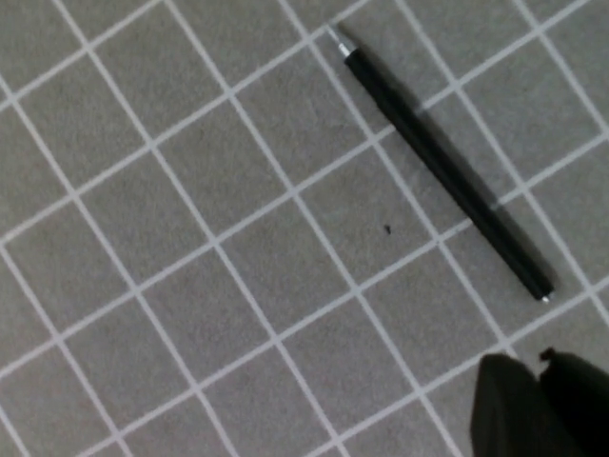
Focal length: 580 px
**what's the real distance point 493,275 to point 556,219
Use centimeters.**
3.6 cm

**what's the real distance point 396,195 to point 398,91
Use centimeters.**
4.5 cm

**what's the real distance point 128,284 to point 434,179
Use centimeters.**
13.9 cm

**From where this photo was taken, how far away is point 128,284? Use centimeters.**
24.2 cm

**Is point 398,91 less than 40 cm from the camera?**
yes

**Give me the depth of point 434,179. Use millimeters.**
254 mm

